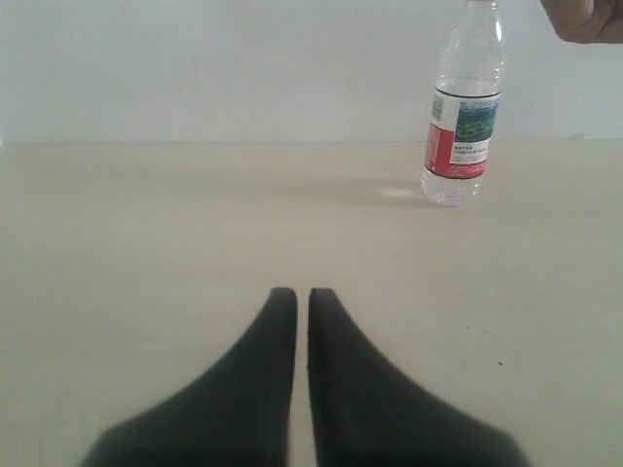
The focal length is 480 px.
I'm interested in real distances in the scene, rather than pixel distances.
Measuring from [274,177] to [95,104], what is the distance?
0.269m

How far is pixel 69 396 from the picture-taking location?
0.325 meters

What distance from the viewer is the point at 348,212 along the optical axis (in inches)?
20.55

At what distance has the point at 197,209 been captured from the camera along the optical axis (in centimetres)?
53.2

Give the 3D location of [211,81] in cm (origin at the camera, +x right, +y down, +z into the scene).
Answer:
(-12.8, -17.1, 62.8)

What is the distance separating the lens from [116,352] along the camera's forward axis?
1.172ft

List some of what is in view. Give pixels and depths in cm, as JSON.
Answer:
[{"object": "red-and-white label", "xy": [466, 126], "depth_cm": 47.8}]

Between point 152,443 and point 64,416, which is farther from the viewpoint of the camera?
point 64,416

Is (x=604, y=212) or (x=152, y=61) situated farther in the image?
(x=152, y=61)

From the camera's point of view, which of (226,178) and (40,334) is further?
(226,178)

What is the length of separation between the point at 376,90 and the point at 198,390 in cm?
60.2

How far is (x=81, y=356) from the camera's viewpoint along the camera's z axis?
35.5 centimetres

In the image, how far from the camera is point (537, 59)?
607mm

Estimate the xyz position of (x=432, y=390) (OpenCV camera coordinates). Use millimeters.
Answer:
(83, 120, 324)

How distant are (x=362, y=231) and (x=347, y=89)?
230 millimetres

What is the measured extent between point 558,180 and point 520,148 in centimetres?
9.5

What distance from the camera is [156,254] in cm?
46.1

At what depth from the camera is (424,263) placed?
1.454 ft
